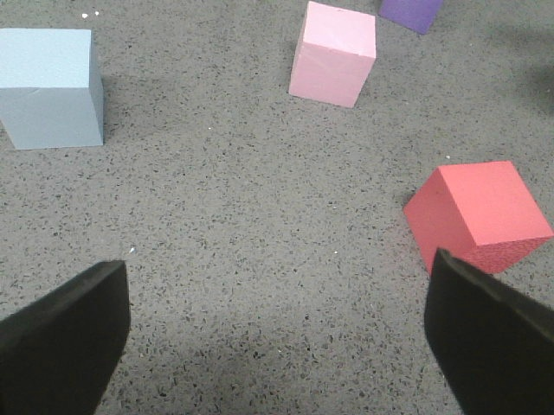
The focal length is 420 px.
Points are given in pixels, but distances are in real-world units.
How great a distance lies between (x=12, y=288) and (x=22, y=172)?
0.285 feet

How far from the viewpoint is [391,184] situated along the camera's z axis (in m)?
0.355

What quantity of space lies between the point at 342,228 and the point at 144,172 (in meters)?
0.156

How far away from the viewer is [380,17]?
489 millimetres

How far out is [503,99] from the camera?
443 mm

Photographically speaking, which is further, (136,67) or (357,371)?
(136,67)

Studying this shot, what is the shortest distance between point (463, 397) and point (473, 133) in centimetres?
36.6

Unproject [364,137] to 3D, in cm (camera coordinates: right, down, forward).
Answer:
(7.8, -4.6, 38.1)

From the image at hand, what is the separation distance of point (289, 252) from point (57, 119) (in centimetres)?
18.6

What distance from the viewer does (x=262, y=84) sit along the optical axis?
1.298ft

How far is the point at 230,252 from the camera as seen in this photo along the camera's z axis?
11.66 inches

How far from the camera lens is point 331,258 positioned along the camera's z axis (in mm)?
307

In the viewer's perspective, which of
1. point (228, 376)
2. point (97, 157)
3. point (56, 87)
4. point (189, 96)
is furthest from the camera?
point (189, 96)

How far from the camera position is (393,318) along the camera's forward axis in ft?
0.949

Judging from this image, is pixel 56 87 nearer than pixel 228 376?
No

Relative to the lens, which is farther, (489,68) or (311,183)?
(489,68)

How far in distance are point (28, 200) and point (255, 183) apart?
0.521 feet

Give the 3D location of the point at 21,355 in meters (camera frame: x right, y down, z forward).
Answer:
(-0.038, 0.025, 0.063)

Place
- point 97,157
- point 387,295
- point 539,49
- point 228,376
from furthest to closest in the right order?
point 539,49 > point 97,157 > point 387,295 > point 228,376

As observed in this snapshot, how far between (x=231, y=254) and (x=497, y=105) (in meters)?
0.321

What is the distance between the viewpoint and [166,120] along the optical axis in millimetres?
352

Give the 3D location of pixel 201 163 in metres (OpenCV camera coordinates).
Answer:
(-0.060, -0.019, 0.333)

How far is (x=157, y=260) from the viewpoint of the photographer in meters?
0.284
